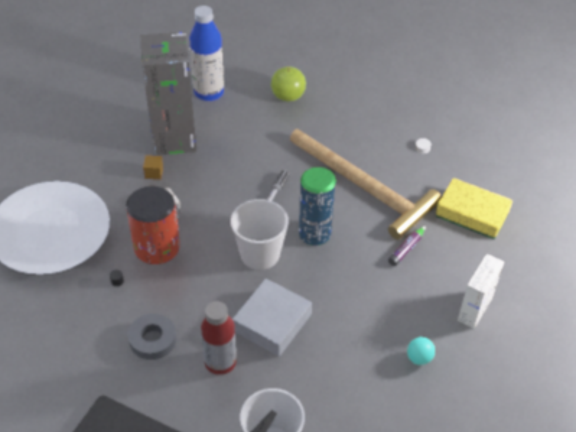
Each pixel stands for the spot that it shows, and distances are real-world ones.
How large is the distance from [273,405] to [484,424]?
302mm

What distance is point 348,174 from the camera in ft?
5.197

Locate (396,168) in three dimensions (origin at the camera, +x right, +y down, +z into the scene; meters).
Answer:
(0.188, -0.082, 1.622)

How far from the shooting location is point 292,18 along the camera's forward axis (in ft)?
6.194

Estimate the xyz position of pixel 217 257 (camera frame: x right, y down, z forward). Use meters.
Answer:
(-0.113, 0.067, 1.486)

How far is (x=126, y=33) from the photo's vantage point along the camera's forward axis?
1.847 meters

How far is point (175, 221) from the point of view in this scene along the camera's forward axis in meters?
1.435

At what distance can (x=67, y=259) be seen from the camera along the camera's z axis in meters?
1.467

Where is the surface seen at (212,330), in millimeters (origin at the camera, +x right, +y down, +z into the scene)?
(-102, 156, 1269)

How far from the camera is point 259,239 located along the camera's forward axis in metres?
1.506

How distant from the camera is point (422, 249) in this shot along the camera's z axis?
1504 millimetres

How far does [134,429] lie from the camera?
1271 mm

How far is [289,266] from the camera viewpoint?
1477mm
